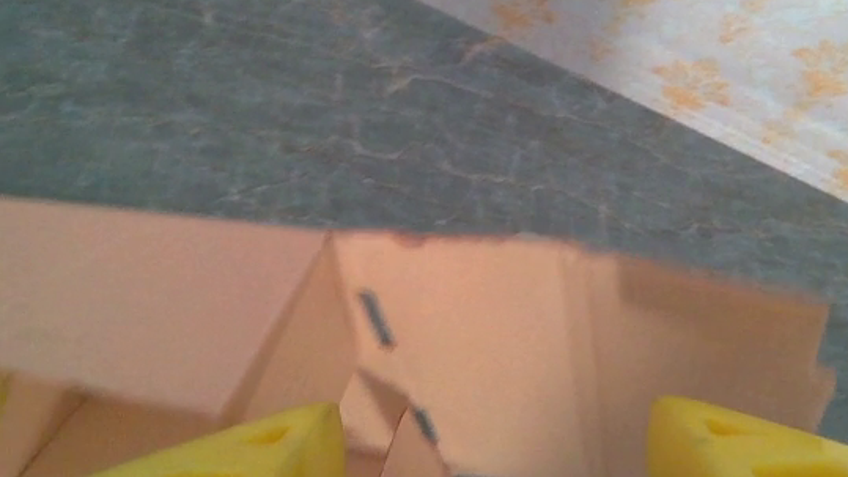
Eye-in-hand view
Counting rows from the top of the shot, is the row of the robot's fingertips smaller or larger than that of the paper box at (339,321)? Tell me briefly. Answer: The row number is larger for the robot's fingertips.
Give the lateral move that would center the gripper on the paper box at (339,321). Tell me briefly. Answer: 3.0 cm left or so.
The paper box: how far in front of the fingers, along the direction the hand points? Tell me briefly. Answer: 2.9 cm ahead.
